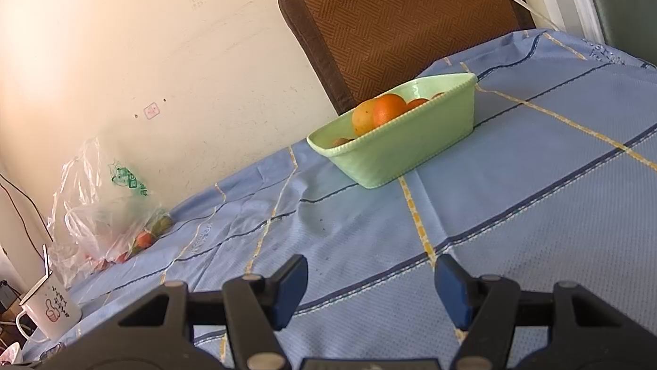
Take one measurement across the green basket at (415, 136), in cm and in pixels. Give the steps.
True size ~ 15.2 cm
Edge pixels: (334, 164), (473, 92)
Size in the image = sqrt((473 - 334)**2 + (164 - 92)**2) = 157 px
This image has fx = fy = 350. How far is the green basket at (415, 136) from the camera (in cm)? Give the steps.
Depth = focal length * true size / size in the image = 350 * 15.2 / 157 = 33.9 cm
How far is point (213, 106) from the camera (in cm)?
58.5
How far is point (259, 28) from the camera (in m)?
0.54
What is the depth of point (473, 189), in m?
0.25
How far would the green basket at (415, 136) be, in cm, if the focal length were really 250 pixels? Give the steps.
Depth = focal length * true size / size in the image = 250 * 15.2 / 157 = 24.2 cm
